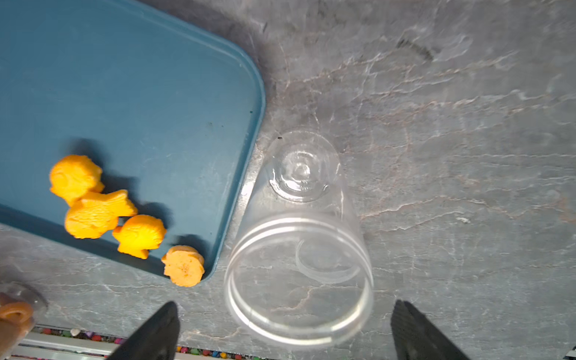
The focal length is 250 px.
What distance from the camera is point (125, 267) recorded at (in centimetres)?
27.5

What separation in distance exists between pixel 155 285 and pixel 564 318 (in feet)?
1.463

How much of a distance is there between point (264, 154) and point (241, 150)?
0.019 m

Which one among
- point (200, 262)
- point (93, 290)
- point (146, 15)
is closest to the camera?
point (146, 15)

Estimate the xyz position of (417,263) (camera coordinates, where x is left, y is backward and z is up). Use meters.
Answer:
(-0.127, -0.248, -0.077)

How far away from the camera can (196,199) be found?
22.7 cm

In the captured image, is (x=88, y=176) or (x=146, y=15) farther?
(x=88, y=176)

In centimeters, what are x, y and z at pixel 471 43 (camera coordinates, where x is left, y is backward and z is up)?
(-12.1, -16.5, 8.4)

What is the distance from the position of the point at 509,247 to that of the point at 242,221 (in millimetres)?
249

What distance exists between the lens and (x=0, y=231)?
0.263m

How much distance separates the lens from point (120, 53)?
0.176m

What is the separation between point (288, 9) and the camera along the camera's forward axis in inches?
6.38

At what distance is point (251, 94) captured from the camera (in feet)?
0.600

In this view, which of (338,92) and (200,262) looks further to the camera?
(200,262)

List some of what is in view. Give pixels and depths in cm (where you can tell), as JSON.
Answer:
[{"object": "table", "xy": [465, 114], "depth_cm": 18.5}, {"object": "jar", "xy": [296, 230]}]

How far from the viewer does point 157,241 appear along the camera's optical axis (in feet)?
0.753

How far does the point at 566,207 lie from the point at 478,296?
110mm

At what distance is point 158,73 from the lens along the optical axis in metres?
0.181
